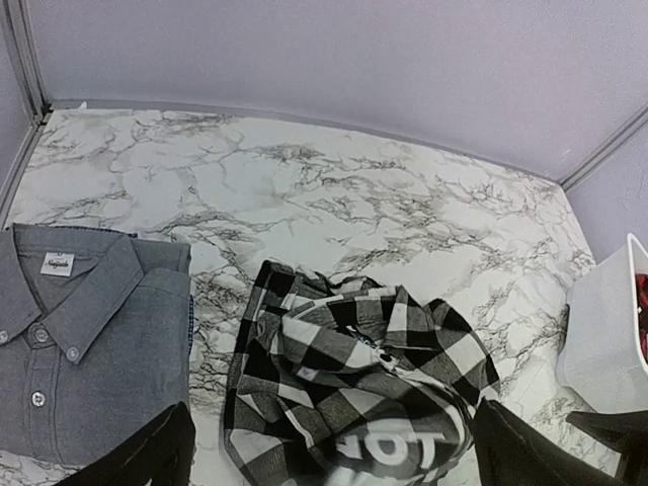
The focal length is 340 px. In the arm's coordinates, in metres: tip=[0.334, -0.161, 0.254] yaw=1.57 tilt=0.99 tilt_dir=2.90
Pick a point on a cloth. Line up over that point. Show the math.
Cloth: pixel (95, 343)
Spot straight below the gripper: (252, 424)
Offset right in the picture ~ -0.143 m
Offset up in the picture ~ 0.048 m
Picture right, in the arm's axes = (cos(yaw), sin(yaw)) = (cos(1.57), sin(1.57)) = (0.001, 1.000)
Picture up, in the arm's axes = (-sin(yaw), cos(yaw)) = (-1.000, 0.001)
Move = offset right * picture right + offset up * picture up = -0.143 * (0.001, 1.000) + 0.048 * (-1.000, 0.001) = (-0.048, -0.143) m
New position = tip + move = (0.334, -0.161) + (-0.048, -0.143) = (0.286, -0.304) m
Length of the move = sqrt((-0.048)**2 + (-0.143)**2) = 0.151 m
Lined up already (within 0.02 m)? 0.151 >= 0.02, so no
